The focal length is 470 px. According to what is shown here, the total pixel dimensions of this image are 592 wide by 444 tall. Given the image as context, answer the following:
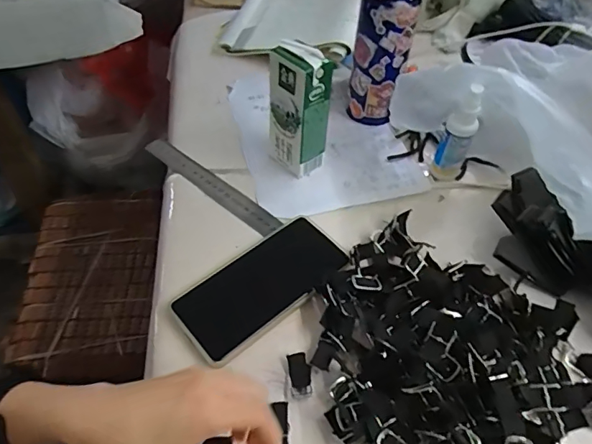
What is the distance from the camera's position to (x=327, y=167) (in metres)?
0.55

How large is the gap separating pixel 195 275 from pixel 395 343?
0.626 feet

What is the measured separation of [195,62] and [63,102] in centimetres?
55.0

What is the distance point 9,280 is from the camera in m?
1.17

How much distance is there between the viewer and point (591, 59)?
0.42 m

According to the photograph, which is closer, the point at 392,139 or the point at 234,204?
the point at 234,204

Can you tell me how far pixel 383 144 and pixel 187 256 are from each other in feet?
0.89

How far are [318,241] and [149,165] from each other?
76.1 cm

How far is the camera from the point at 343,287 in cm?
41.9

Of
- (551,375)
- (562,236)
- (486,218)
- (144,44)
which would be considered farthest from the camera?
(144,44)

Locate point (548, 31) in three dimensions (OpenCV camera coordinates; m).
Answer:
(0.346, -0.262, 0.667)

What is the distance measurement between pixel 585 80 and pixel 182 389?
1.372 ft

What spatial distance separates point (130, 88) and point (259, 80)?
0.56m

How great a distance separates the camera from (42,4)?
760 mm

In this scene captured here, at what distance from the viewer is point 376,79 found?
550 mm

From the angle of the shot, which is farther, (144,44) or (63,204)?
(144,44)

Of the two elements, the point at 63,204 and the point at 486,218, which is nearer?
the point at 486,218

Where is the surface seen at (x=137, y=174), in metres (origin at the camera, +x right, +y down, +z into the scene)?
(-0.378, -0.112, 1.113)

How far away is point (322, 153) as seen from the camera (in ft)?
1.77

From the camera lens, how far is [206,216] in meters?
0.49

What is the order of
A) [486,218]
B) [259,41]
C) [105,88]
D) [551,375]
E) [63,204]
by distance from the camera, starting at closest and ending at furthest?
[551,375]
[486,218]
[259,41]
[63,204]
[105,88]

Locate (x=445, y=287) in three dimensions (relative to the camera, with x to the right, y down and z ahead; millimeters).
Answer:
(127, 56, 409)

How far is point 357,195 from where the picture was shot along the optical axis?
51.8 cm
